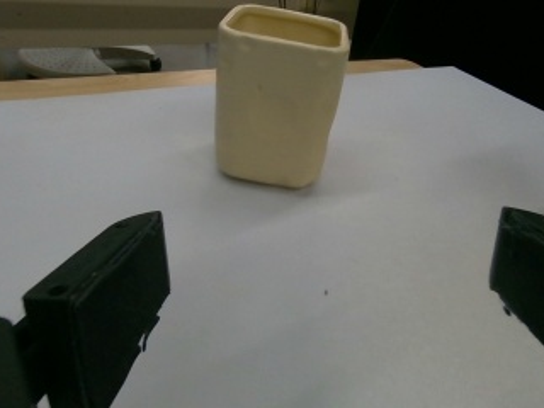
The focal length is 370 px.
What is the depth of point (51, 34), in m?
1.165
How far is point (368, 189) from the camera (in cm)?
30.5
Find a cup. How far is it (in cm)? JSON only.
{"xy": [284, 46], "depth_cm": 21.6}
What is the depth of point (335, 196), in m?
0.292
